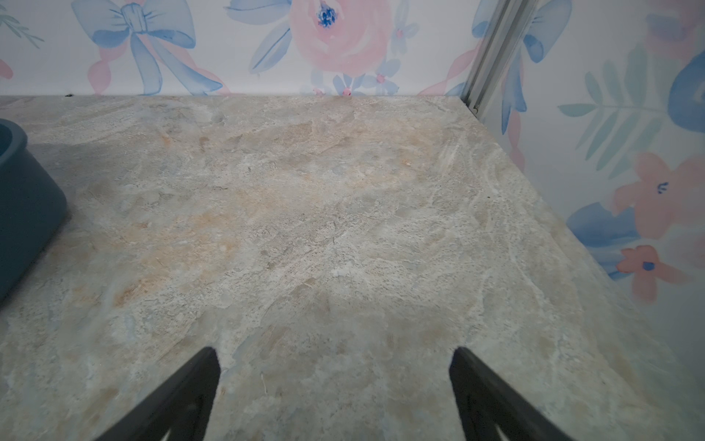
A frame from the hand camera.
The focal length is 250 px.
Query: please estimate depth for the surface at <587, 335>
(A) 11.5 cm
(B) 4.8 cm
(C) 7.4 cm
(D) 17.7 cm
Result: (D)
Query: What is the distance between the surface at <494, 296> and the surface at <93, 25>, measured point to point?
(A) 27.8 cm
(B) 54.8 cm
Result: (B)
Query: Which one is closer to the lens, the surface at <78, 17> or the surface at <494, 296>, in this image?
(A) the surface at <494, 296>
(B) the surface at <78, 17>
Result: (A)
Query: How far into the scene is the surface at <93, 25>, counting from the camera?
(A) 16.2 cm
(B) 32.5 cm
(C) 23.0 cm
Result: (B)
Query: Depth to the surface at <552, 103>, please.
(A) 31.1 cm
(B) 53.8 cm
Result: (A)
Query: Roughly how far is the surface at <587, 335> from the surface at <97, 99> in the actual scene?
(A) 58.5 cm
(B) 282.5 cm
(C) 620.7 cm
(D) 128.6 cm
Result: (A)
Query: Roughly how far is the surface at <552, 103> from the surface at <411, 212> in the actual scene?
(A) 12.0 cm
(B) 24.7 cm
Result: (B)
